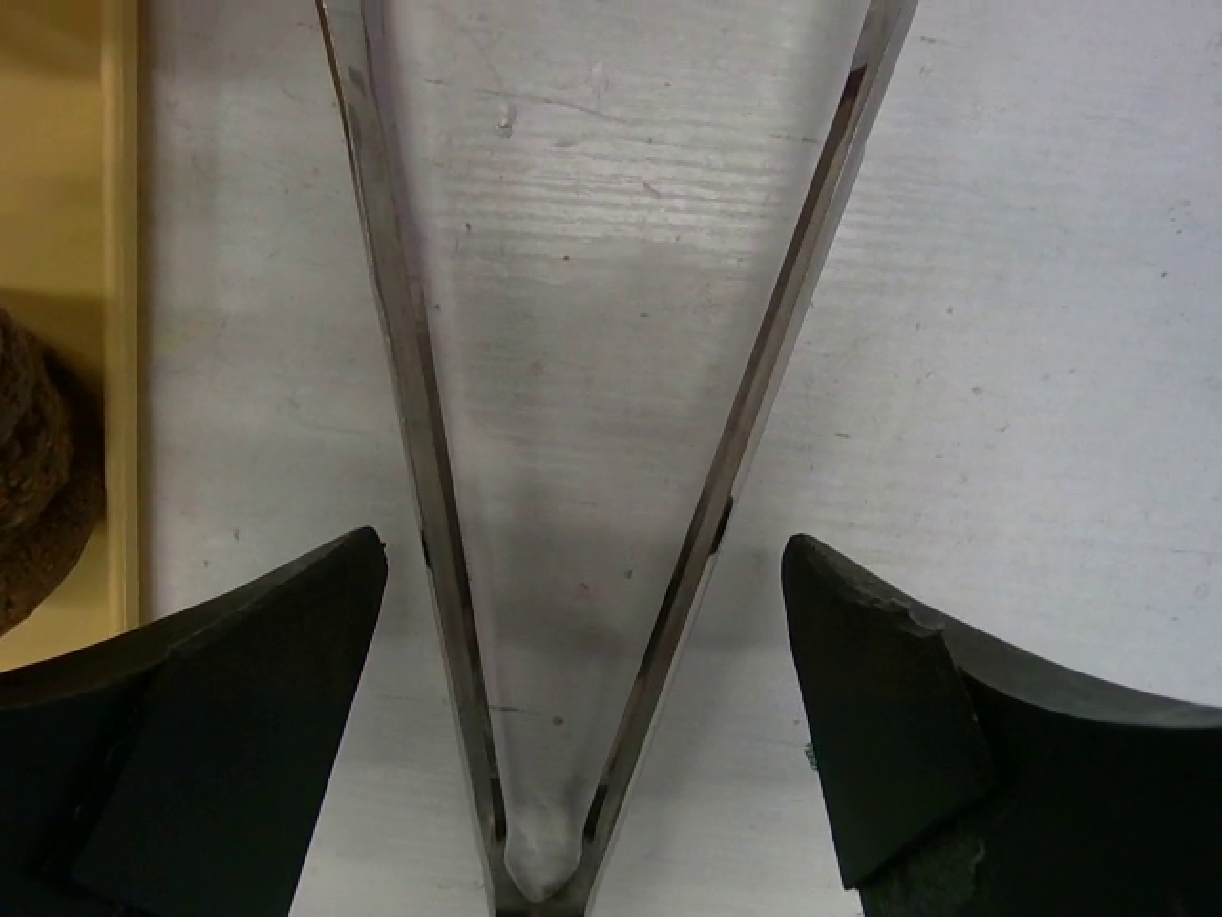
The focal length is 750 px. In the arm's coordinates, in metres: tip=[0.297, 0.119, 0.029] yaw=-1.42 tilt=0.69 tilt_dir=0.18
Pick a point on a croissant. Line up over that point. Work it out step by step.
Croissant: pixel (29, 478)
Spot straight below the gripper: (585, 528)
Gap right in the picture ~ -0.088 m
Gap up in the picture ~ 0.019 m
Picture right, in the arm's axes = (cos(yaw), sin(yaw)) = (cos(-1.42), sin(-1.42)) = (0.150, -0.989)
Picture up, in the arm's axes = (-sin(yaw), cos(yaw)) = (0.989, 0.150)
Move = gap right * picture right + gap up * picture up = -0.088 * (0.150, -0.989) + 0.019 * (0.989, 0.150) = (0.006, 0.090) m
New position = tip + move = (0.297, 0.119) + (0.006, 0.090) = (0.303, 0.209) m
Distance to move = sqrt(0.006**2 + 0.090**2) = 0.090 m
Lined up to begin with (within 0.02 m)? 0.090 >= 0.02, so no
